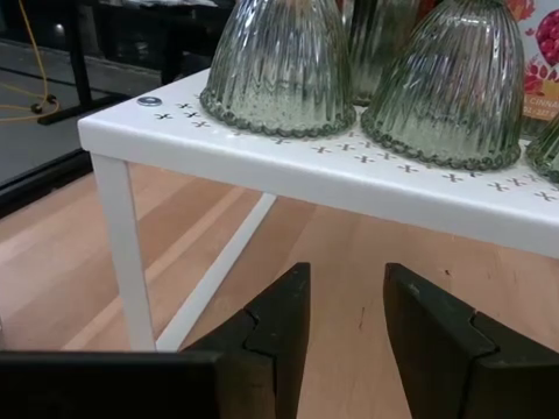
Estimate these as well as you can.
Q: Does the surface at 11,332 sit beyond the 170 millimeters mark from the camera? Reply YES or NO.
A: YES.
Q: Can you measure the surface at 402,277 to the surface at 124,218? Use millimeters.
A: Approximately 124 millimeters.
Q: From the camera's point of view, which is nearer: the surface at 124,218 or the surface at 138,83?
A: The surface at 124,218.
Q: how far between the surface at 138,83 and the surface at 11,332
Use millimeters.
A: Approximately 2653 millimeters.
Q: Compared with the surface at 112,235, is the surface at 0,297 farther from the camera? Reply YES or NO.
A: YES.
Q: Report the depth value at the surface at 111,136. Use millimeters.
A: Approximately 151 millimeters.
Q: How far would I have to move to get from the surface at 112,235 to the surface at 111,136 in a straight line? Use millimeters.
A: Approximately 46 millimeters.
